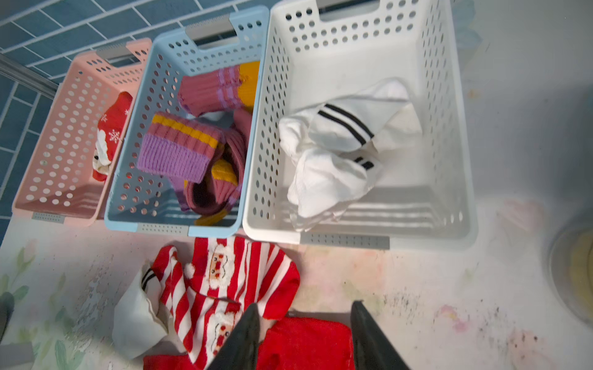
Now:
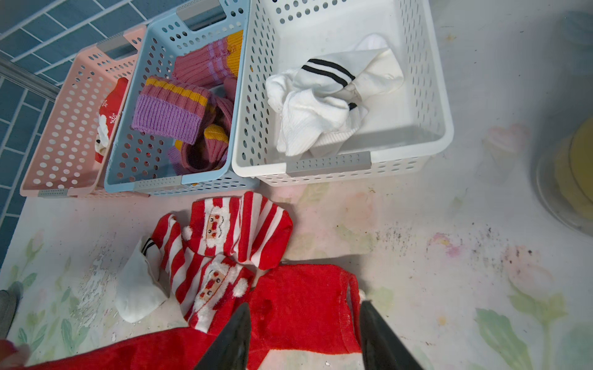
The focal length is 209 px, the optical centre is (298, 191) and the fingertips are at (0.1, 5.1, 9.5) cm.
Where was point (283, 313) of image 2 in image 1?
[290, 369]
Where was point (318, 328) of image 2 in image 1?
out of view
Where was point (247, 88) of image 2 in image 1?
[260, 134]
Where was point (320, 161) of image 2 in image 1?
[336, 237]
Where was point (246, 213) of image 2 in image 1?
[253, 261]
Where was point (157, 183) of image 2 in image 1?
[162, 229]
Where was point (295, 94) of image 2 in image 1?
[313, 154]
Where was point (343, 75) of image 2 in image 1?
[362, 131]
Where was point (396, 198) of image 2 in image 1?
[406, 262]
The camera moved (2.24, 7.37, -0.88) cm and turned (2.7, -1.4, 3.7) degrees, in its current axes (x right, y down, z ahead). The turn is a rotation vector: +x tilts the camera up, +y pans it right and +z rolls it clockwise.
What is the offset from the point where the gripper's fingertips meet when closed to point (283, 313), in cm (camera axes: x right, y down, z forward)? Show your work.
Match in image 1: (290, 369)
Lens distortion: small
Corrected for the turn = (290, 369) rotated by (-2.7, 1.4, -3.7) degrees = (307, 387)
Disparity in y = 387 - 313 = 74 px
Pixels from centre = 387 - 191 = 196 px
Depth = (focal length * move down - pixels from centre * move ahead) / disparity = (209 * 7.37 - 196 * (-0.88)) / 74 = (1540.33 - (-172.48)) / 74 = 1712.81 / 74 = 23.1 cm
Right of the camera: about -1.8 cm
Down from the camera: about 12.6 cm
From the fingertips = (right, down, depth) - fingertips = (-1.8, 12.6, 23.1) - (0.1, 5.1, 9.5) = (-1.9, 7.5, 13.6) cm
Between the fingers? no
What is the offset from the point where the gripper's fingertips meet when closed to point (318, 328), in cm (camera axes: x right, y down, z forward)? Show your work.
Match in image 1: out of view, so can't triangulate
Depth by eye: about 22.8 cm
Right of the camera: about 2.1 cm
Down from the camera: about 14.0 cm
From the fingertips = (right, down, depth) - fingertips = (2.1, 14.0, 22.8) - (0.1, 5.1, 9.5) = (2.0, 8.9, 13.3) cm
Between the fingers? no
